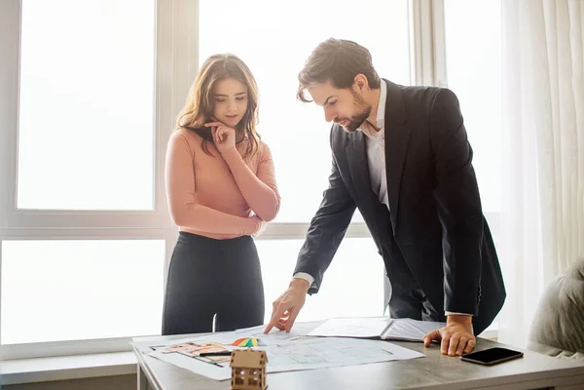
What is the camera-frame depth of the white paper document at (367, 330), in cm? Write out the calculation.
Opposite edges: (307, 334), (443, 323)
Real size across the view ≈ 36.0 cm
Size in pixels = √((443 − 307)² + (334 − 323)²) = 136 px
Focal length ≈ 520 px
Distance from the camera = focal length × real size / size in pixels = 520 × 36.0 / 136 = 137.6 cm
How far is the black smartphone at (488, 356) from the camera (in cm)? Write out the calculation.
Opposite edges: (460, 358), (523, 353)
Real size across the view ≈ 12.9 cm
Size in pixels = √((523 − 460)² + (358 − 353)²) = 63 px
Distance from the camera = focal length × real size / size in pixels = 520 × 12.9 / 63 = 106.5 cm
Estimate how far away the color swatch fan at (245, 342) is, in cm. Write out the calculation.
Opposite edges: (231, 343), (258, 343)
Real size across the view ≈ 6.2 cm
Size in pixels = 258 − 231 = 27 px
Distance from the camera = focal length × real size / size in pixels = 520 × 6.2 / 27 = 119.4 cm
